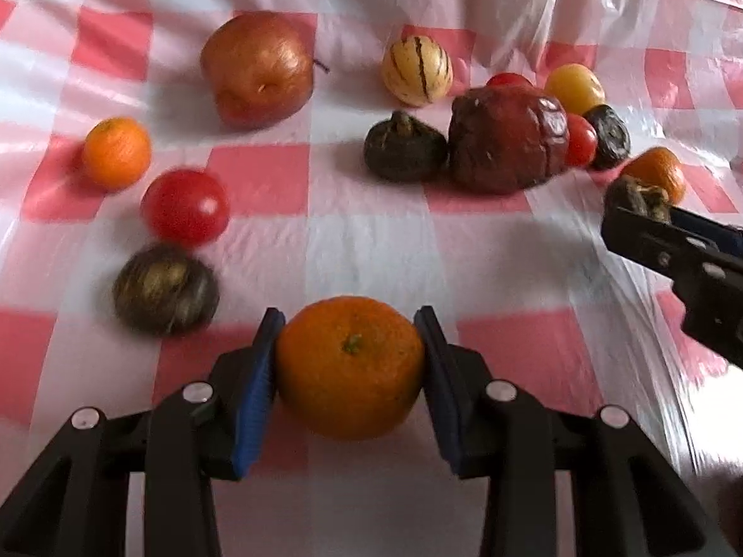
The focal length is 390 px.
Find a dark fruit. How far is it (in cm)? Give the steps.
Location: (404, 150)
Edges: (369, 132), (439, 170)
Size in the image = sqrt((439 - 369)**2 + (170 - 132)**2) = 80 px
Actual size ~ 4.0 cm
Depth = focal length * actual size / size in the image = 390 * 4.0 / 80 = 19.5 cm
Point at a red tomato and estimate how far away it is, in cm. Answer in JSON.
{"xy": [186, 207], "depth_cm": 14.5}
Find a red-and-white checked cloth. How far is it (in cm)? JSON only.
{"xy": [562, 313], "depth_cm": 14.6}
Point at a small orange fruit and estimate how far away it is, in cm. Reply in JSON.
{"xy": [347, 356], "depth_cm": 9.2}
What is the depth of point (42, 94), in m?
0.17
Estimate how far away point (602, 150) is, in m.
0.21
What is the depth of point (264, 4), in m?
0.22
